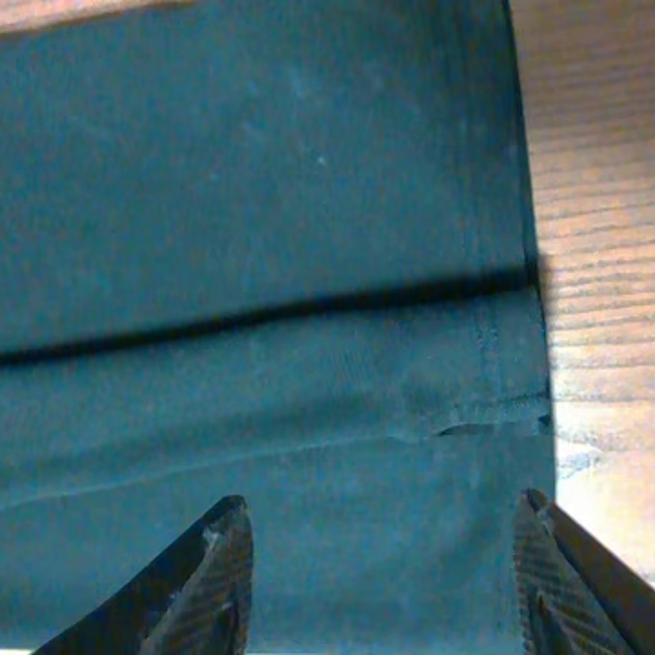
How far is the fingertip position from the black fabric at pixel x=171, y=279 in cm? Round it.
roughly 15 cm
